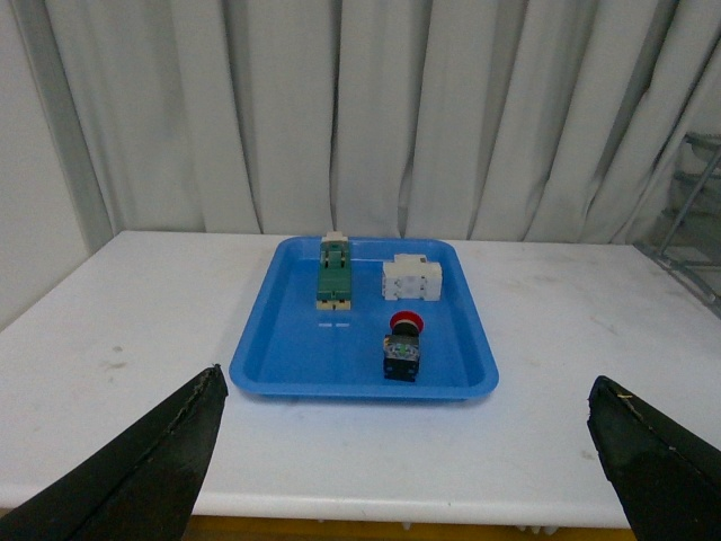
[request] How far forward is the blue tray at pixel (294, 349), measured from the fingertips along where the gripper points, in millimeters?
[reply] 327
[request] Compute the distance between the fingertips and the button. Answer in millimeters.
[reply] 367
[request] Give the lateral move that would center the gripper on the blue tray. Answer in millimeters. Use signs: + is right.
[reply] -83
